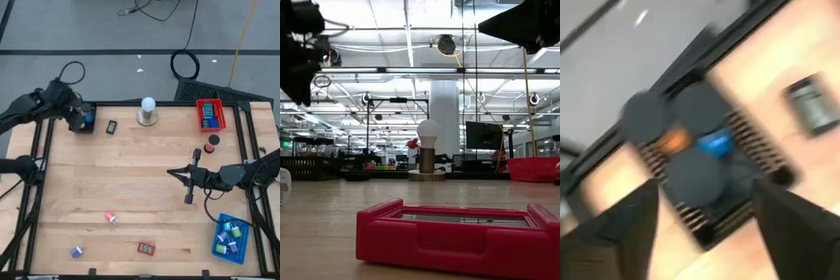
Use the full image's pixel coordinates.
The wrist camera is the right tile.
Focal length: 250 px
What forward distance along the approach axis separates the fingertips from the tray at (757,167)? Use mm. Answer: Roughly 112 mm
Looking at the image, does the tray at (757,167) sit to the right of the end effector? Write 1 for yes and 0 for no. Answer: 1
